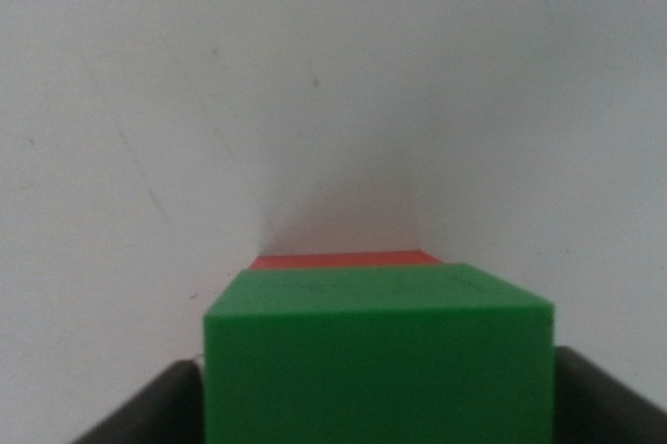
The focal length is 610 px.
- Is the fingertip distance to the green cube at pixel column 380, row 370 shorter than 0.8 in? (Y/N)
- N.
